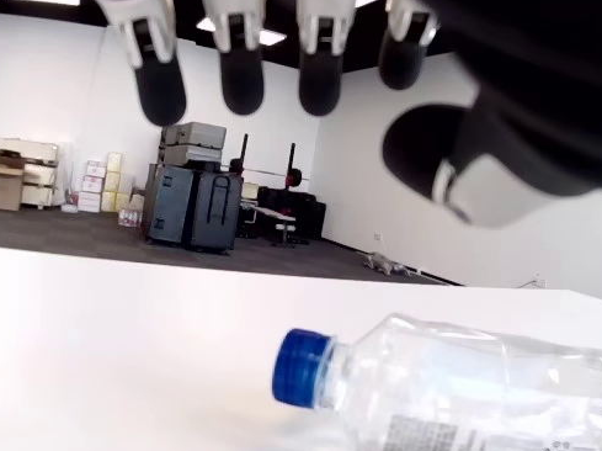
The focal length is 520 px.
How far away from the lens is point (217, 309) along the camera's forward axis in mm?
378

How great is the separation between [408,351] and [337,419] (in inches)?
2.82

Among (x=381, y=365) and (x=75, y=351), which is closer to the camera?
(x=381, y=365)

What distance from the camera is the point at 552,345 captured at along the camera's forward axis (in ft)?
0.542

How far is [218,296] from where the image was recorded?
41.7 cm

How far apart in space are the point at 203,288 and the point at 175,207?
4025mm

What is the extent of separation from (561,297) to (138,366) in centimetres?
69.2

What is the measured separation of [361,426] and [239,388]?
0.093 metres

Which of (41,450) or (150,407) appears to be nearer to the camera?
(41,450)

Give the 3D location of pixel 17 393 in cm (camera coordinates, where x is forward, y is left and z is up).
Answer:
(18.0, 11.9, -7.0)

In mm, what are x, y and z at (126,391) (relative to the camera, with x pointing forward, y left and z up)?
(209, 77, -73)

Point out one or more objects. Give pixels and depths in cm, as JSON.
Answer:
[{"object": "bottle", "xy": [465, 409], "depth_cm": 15.0}]

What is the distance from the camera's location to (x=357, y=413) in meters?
0.163

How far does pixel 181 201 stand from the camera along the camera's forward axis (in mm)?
4334

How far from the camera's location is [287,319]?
38.2 cm

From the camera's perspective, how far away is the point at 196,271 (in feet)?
1.622

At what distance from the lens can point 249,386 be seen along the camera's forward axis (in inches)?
9.51

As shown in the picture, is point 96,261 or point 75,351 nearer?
point 75,351
